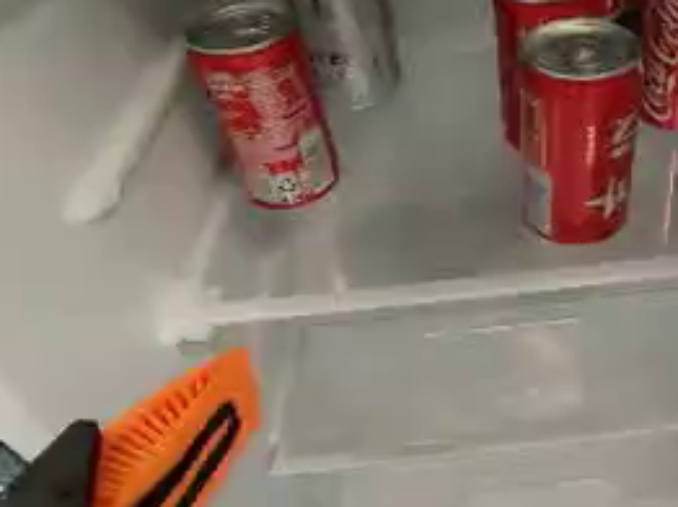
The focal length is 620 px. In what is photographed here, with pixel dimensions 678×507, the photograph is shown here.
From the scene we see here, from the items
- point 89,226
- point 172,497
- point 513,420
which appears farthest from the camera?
point 513,420

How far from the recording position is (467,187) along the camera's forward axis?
39.3 centimetres

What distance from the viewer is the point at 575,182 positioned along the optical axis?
0.280 meters

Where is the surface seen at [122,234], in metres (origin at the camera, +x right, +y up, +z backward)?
(-0.093, 0.009, -0.312)

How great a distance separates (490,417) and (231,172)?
0.253 metres

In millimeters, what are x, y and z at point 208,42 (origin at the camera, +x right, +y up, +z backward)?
(-60, 102, -320)

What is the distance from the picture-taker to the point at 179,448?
15.7cm

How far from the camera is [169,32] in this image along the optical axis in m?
0.368

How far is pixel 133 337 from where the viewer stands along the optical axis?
1.032 feet

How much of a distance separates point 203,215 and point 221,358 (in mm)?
214

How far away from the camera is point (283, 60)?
323 mm

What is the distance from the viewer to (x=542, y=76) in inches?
10.02

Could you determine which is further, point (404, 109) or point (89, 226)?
point (404, 109)

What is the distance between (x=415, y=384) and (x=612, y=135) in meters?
0.293

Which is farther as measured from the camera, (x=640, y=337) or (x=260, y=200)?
(x=640, y=337)

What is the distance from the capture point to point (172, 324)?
33.8 centimetres

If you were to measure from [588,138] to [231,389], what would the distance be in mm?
182
